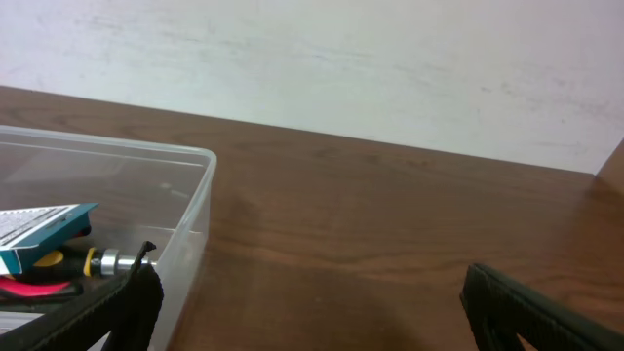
The camera's distance to the screwdriver located at column 70, row 263 comes out to 26 cm.
The side offset from the fingertips to the screwdriver located at column 70, row 263 works out to 20 cm to the left.
